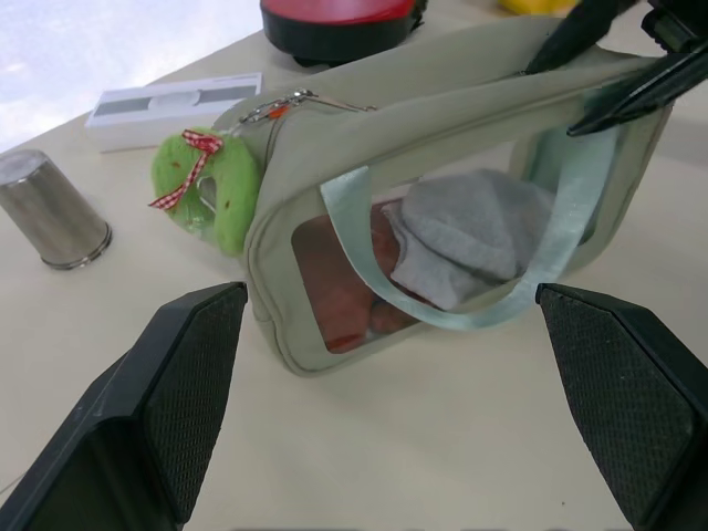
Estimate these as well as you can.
How much is the distance from the spot at pixel (563, 240) to the spot at pixel (611, 488), in cm?

around 21.1 centimeters

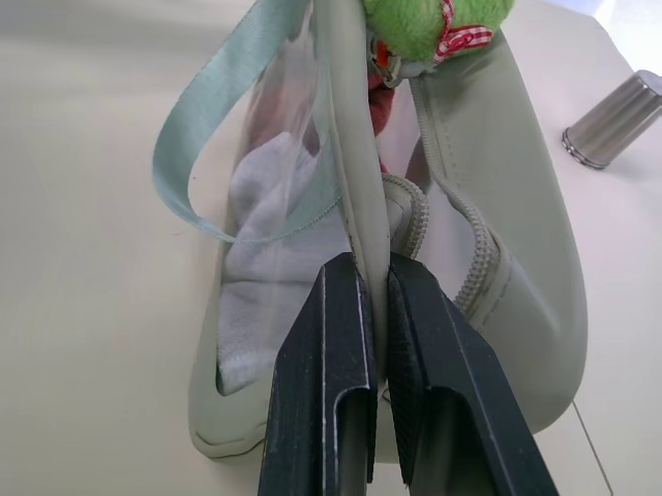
How much is the distance from the spot at pixel (473, 193) to the spot at pixel (485, 239), in cm?

around 3.1 centimeters

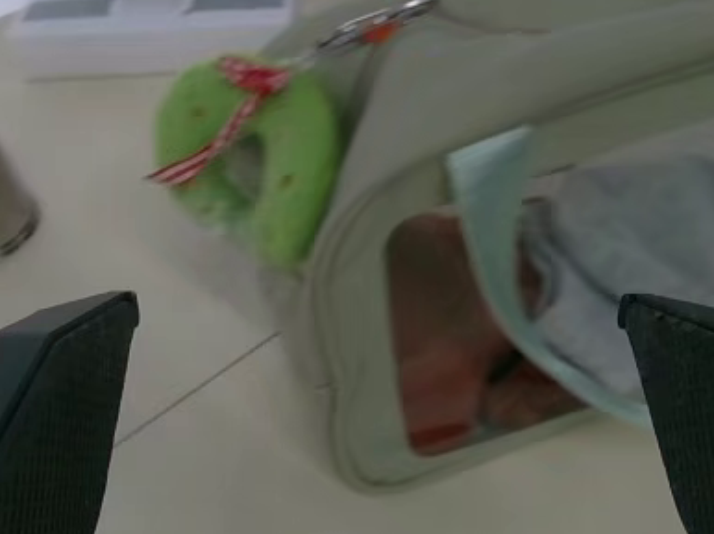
How much is the distance from the spot at pixel (692, 320) to the spot at pixel (235, 363), in cm?

around 24.5 centimeters

